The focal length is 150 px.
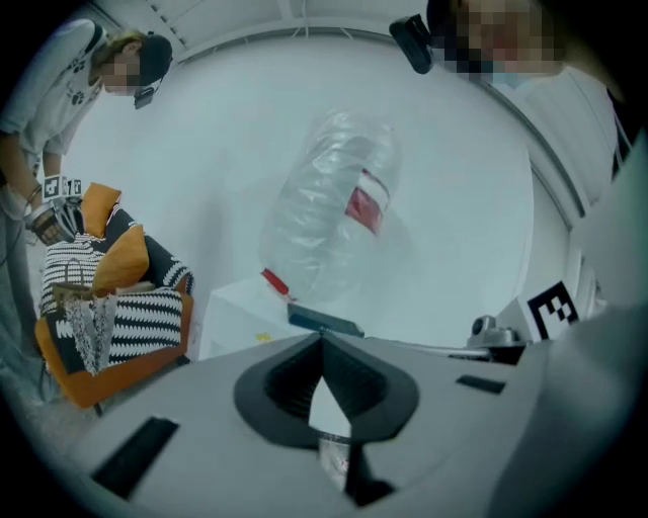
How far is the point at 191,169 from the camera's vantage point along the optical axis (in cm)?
61.1

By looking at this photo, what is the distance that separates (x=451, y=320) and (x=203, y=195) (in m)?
1.264

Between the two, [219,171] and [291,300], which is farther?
[219,171]

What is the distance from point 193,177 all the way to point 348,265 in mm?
912

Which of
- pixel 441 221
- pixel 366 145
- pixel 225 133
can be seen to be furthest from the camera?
pixel 225 133

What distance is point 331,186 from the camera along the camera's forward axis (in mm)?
262

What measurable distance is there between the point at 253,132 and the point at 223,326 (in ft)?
2.721

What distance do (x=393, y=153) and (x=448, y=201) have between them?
40.5 centimetres

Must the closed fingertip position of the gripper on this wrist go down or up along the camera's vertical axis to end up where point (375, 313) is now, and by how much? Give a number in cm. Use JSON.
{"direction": "down", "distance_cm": 15.1}

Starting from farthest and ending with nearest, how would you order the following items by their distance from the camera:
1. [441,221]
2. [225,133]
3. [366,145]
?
[225,133] → [441,221] → [366,145]

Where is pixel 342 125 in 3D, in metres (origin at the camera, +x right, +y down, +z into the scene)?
(0.040, -0.274, 0.257)

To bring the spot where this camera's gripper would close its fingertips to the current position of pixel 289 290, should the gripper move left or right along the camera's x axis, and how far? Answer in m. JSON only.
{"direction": "left", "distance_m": 0.075}

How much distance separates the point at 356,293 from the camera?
1.762ft

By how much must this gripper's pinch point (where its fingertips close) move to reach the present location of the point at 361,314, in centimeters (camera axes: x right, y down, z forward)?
(13.4, 15.4, 42.4)

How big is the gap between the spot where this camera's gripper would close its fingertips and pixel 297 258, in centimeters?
19.0

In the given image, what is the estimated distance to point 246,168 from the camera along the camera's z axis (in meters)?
0.583

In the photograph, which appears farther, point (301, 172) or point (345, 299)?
point (345, 299)

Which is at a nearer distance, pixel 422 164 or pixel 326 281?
pixel 326 281

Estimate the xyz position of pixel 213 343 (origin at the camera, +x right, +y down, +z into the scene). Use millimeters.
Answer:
(-225, 176, 249)

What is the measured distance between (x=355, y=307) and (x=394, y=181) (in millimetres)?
424

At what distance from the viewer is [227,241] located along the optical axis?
0.592 m

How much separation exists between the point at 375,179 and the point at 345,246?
14.7 centimetres

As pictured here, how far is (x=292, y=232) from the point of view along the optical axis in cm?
28.0

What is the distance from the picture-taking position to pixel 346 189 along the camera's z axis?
262mm

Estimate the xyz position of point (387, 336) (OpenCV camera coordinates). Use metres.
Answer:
(0.244, 0.301, 0.522)

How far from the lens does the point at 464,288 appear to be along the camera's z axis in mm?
502

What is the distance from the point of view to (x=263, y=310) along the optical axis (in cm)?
25.4
